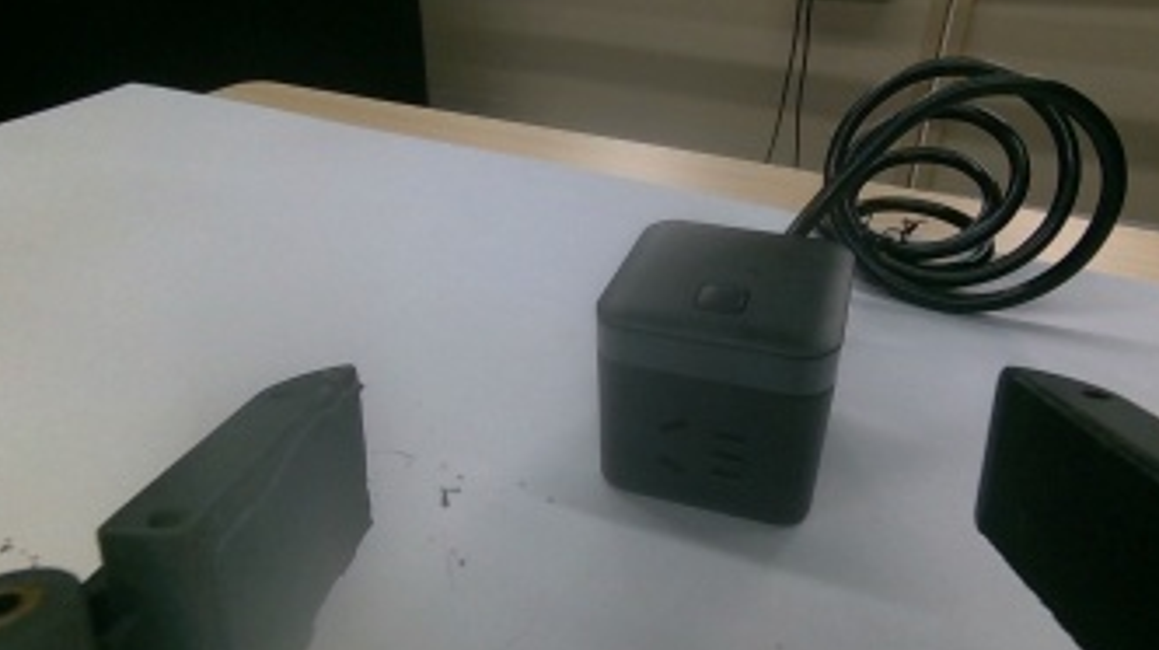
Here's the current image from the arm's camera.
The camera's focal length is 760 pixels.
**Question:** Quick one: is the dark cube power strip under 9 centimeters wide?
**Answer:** Yes.

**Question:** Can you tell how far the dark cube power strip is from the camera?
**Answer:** Roughly 17.8 centimeters.

